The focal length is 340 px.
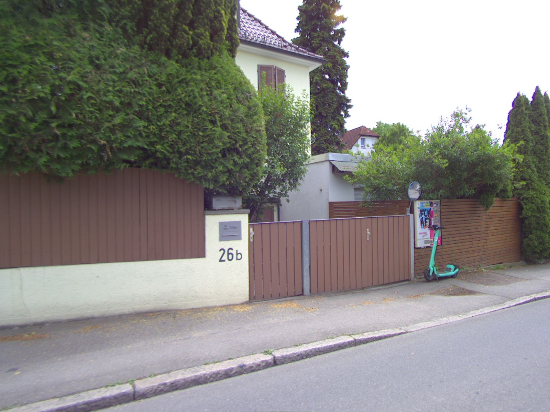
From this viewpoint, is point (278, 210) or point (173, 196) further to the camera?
point (278, 210)

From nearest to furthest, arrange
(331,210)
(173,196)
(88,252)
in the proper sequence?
(88,252) < (173,196) < (331,210)

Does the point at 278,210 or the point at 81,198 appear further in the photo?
the point at 278,210

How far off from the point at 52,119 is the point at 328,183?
730 cm

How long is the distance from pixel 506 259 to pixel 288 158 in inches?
288

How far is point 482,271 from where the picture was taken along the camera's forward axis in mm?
8245

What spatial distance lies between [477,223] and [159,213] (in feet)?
27.0

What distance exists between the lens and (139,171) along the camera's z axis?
462cm

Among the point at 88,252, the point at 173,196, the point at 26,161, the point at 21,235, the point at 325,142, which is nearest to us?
the point at 26,161

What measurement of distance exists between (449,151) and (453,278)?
105 inches

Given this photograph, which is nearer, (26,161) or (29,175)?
(26,161)

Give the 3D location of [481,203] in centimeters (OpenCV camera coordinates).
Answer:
(531, -8, 857)

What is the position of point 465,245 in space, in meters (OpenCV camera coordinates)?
(4.95, 0.99, 8.63)

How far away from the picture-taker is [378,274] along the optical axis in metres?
6.93

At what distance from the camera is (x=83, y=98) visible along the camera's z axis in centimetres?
384

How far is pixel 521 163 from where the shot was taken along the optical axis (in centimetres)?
993

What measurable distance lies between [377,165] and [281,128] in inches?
98.8

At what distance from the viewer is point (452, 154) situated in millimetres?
7989

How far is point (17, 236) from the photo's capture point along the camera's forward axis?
4.01m

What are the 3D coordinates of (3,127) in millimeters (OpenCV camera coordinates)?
(-2794, -775, 3569)

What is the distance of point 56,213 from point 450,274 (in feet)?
24.9

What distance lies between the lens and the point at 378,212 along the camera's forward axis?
325 inches

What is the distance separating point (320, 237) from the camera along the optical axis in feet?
20.2
